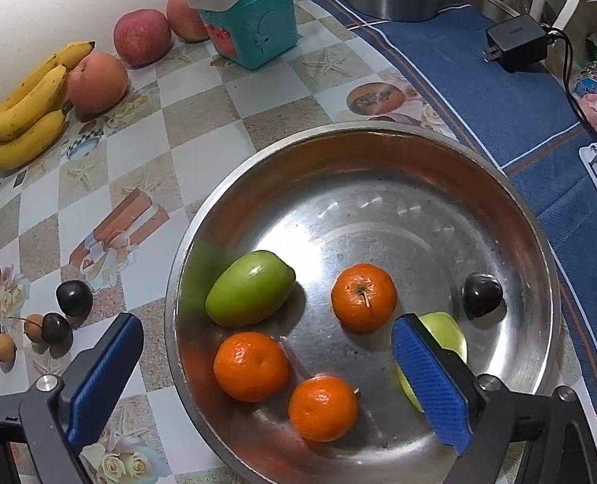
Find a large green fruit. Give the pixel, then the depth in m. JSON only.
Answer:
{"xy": [249, 295], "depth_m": 0.167}

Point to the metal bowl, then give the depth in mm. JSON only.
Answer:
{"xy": [521, 209], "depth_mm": 164}

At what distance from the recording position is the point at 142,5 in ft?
0.98

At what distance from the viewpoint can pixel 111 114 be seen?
284 mm

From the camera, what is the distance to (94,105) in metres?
0.27

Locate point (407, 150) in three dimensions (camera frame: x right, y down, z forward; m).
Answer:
(0.074, -0.060, 0.199)

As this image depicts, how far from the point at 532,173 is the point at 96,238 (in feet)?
1.21

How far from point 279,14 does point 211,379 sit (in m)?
0.30

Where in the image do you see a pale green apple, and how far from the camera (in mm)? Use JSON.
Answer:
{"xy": [449, 333], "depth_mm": 144}

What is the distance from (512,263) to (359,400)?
128mm

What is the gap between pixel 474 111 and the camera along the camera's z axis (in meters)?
0.23

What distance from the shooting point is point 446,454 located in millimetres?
137

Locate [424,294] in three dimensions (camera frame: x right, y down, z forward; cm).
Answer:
(7.9, 3.3, 18.7)

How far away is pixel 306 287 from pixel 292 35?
247mm

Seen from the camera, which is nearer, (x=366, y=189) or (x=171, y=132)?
(x=366, y=189)

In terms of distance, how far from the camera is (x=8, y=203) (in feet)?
0.85

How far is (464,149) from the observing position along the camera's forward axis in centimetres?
18.2

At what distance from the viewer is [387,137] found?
0.20 metres

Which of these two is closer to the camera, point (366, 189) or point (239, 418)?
point (239, 418)

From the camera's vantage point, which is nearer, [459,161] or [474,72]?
[459,161]
